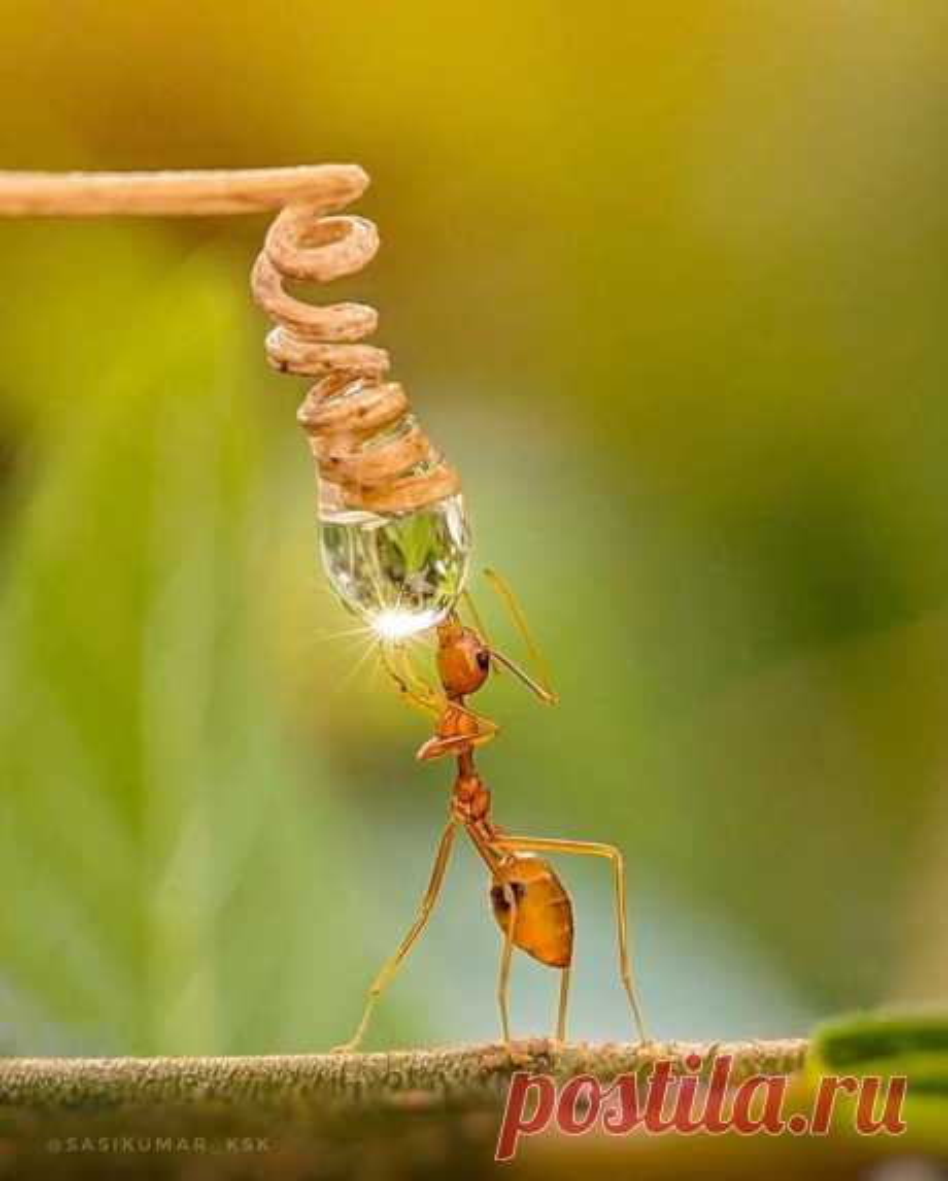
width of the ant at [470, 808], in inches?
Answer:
0.2 inches
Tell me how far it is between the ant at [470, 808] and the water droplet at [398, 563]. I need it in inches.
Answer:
0.5 inches
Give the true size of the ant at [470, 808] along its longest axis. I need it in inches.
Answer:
0.5 inches
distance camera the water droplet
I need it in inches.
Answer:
2.6 inches
